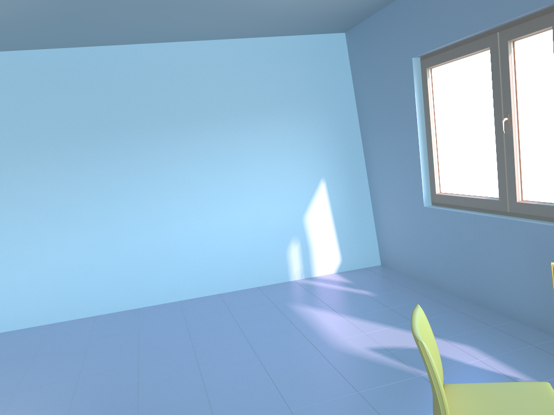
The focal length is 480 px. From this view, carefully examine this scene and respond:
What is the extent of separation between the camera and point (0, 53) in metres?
4.28

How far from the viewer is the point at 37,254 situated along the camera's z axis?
4.36m

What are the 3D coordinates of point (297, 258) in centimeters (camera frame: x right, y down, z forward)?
(21, 52, 492)

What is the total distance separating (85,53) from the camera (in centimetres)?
446

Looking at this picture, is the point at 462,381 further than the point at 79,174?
No

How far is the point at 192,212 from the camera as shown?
465cm

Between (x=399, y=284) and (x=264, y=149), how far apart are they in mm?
1857

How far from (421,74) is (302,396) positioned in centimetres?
281

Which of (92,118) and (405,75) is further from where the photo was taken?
(92,118)

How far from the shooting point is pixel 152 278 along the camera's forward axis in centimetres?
461

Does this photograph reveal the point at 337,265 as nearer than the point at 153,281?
No

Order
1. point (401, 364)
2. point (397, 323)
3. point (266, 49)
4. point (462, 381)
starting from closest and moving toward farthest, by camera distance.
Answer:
point (462, 381)
point (401, 364)
point (397, 323)
point (266, 49)

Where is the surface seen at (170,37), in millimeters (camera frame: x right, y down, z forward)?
(-999, -1591, 4486)

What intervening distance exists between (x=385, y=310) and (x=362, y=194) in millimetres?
1647

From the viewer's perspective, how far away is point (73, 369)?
3350 millimetres

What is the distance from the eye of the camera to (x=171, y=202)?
460cm

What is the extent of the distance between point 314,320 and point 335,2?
2.61m

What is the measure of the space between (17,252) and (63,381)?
1.64 meters

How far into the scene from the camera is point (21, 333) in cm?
428

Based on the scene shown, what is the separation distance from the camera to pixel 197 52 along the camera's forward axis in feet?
15.5

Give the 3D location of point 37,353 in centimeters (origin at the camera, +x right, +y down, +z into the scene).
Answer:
(-187, 114, 375)

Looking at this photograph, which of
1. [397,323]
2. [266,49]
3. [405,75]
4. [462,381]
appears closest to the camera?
[462,381]

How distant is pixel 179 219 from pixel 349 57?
8.17 ft
